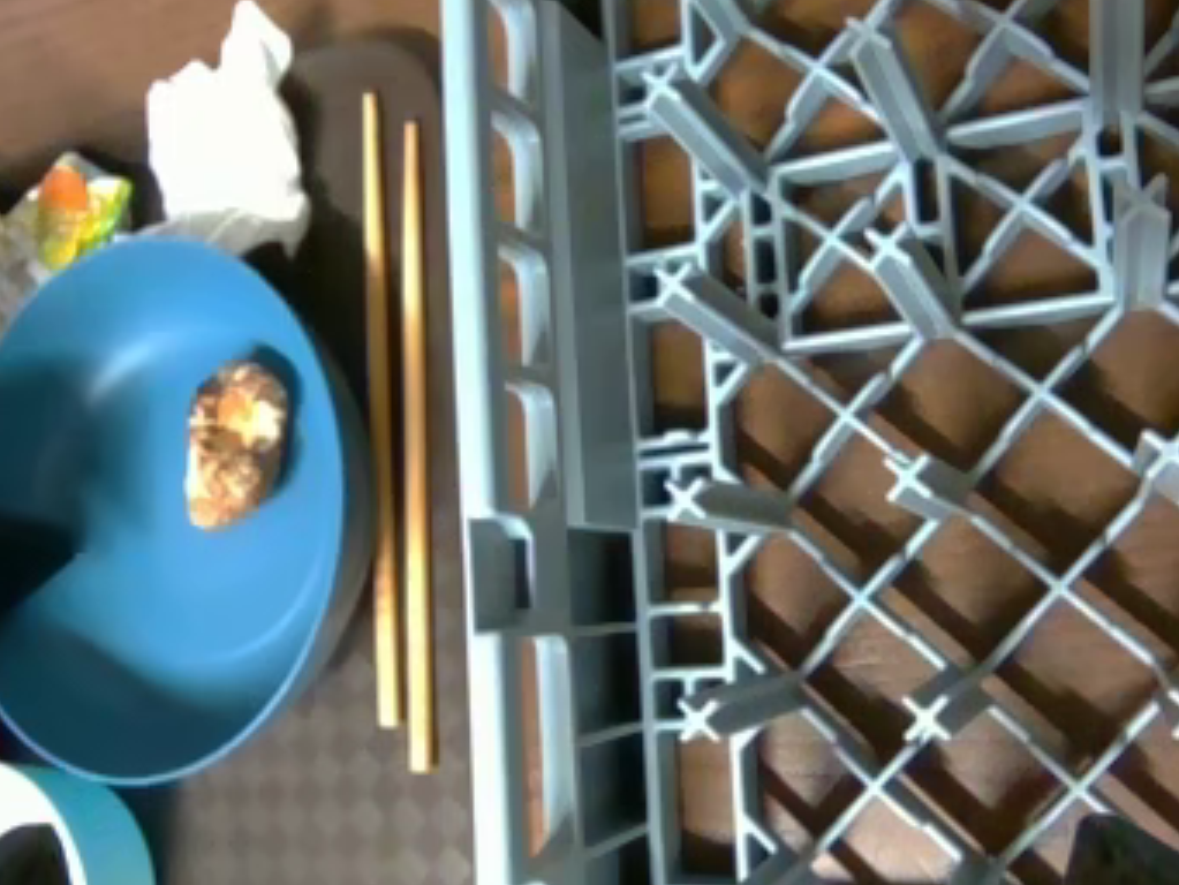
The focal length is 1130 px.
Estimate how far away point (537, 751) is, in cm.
31.0
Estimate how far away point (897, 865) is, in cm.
33.1
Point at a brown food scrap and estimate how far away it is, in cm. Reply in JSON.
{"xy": [240, 402], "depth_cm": 42.0}
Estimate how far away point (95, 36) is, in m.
0.51
